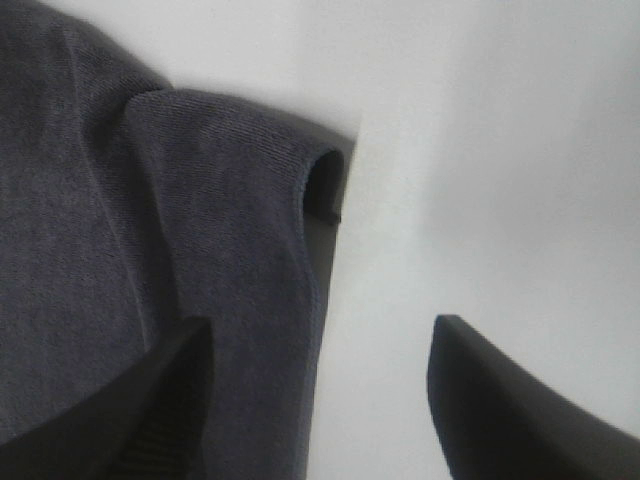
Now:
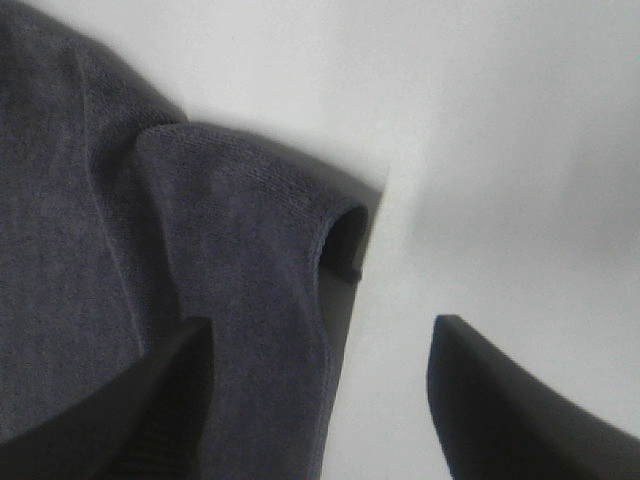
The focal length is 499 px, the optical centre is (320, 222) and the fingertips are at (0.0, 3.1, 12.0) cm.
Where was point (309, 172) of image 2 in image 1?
[289, 123]
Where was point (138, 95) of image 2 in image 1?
[126, 66]
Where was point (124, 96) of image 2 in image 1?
[113, 67]
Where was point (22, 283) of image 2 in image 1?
[14, 259]
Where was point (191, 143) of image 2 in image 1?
[178, 105]
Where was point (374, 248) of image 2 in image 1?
[352, 191]
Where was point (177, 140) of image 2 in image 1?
[165, 104]
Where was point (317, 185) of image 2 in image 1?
[297, 133]
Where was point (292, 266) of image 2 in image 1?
[278, 209]
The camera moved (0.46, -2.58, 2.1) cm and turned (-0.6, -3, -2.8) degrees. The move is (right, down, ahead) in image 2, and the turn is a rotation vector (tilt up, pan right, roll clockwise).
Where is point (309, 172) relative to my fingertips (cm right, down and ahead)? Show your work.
In image 1: (289, 123)
Lens distortion: small
Corrected for the turn = (289, 123) rotated by (0.6, 3, 2.8) degrees = (320, 117)
Parallax in y = 117 − 172 = -55 px
Pixels from centre = 117 − 222 = -105 px
Depth = (focal length × move down − pixels from centre × move ahead) ÷ parallax = (499 × (-2.58) − (-105) × 2.1) ÷ (-55) = (-1287.42 − (-220.5)) ÷ (-55) = -1066.92 ÷ (-55) = 19.4 cm
Right of the camera = (x − centre x) × depth ÷ focal length = (309 − 320) × 19.4 ÷ 499 = -0.4 cm
Down from the camera = (y − centre y) × depth ÷ focal length = (172 − 222) × 19.4 ÷ 499 = -1.9 cm
From the fingertips = (right, down, depth) − fingertips = (-0.4, -1.9, 19.4) − (0.0, 3.1, 12.0) = (-0.4, -5.0, 7.4) cm
Between the fingers? no
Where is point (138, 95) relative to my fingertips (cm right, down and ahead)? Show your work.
In image 1: (126, 66)
Lens distortion: small
Corrected for the turn = (126, 66) rotated by (0.6, 3, 2.8) degrees = (163, 55)
Parallax in y = 55 − 95 = -40 px
Pixels from centre = 55 − 222 = -167 px
Depth = (focal length × move down − pixels from centre × move ahead) ÷ parallax = (499 × (-2.58) − (-167) × 2.1) ÷ (-40) = (-1287.42 − (-350.7)) ÷ (-40) = -936.72 ÷ (-40) = 23.4 cm
Right of the camera = (x − centre x) × depth ÷ focal length = (138 − 320) × 23.4 ÷ 499 = -8.5 cm
Down from the camera = (y − centre y) × depth ÷ focal length = (95 − 222) × 23.4 ÷ 499 = -6.0 cm
From the fingertips = (right, down, depth) − fingertips = (-8.5, -6.0, 23.4) − (0.0, 3.1, 12.0) = (-8.5, -9.1, 11.4) cm
Between the fingers? no
